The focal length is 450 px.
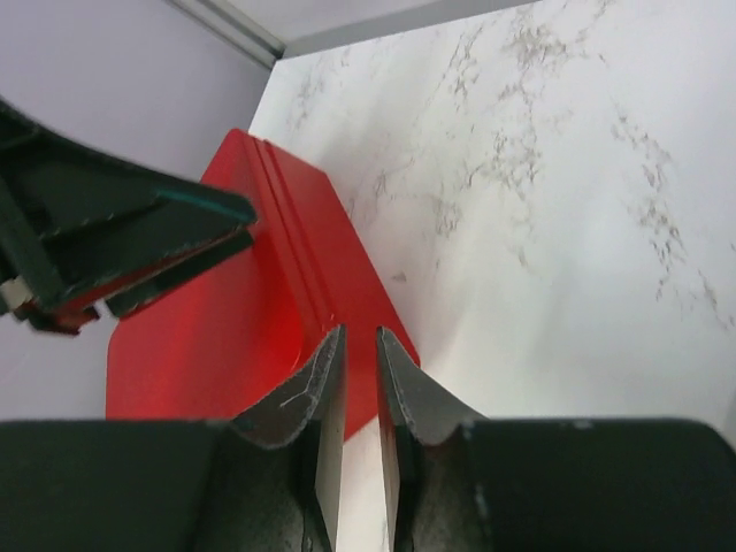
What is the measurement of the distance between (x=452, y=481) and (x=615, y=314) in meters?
0.162

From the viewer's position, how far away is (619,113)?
19.8cm

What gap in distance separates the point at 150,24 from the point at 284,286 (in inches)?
15.86

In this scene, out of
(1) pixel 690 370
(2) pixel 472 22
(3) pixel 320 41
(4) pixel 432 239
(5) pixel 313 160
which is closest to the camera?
(1) pixel 690 370

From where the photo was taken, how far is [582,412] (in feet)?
0.574

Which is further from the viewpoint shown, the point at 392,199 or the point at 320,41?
the point at 320,41

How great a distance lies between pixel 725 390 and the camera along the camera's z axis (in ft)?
0.480

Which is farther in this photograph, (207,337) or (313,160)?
(313,160)

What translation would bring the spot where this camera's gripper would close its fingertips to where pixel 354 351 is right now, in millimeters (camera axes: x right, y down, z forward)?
(-3, 13, 56)

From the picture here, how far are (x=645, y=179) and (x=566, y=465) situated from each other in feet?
0.617

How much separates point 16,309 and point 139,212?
55 mm

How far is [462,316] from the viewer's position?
226mm

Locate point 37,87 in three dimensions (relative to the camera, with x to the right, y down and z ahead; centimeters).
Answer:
(-30.6, -17.6, 41.3)

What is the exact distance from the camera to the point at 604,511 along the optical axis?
0.030m

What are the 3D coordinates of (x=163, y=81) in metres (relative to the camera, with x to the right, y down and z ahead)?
(-0.216, -0.209, 0.476)

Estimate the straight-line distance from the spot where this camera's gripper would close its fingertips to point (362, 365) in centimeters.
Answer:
6.1

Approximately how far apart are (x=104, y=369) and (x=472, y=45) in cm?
50.1

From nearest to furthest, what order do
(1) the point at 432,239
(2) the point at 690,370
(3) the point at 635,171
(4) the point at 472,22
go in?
(2) the point at 690,370 → (3) the point at 635,171 → (1) the point at 432,239 → (4) the point at 472,22

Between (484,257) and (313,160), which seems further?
(313,160)

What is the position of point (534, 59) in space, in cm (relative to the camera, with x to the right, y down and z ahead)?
(9.0, -11.6, 23.8)

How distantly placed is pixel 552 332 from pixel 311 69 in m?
0.339

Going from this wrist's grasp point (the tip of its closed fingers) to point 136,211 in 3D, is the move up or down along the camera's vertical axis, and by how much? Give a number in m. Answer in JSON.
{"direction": "up", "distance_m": 0.047}

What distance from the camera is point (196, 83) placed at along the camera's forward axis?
49.6 cm

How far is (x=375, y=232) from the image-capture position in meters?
0.290

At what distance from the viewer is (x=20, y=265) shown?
0.497 feet

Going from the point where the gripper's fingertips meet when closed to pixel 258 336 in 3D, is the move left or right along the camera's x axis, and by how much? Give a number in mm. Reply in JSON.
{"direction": "left", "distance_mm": 49}

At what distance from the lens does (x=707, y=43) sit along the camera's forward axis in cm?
17.9
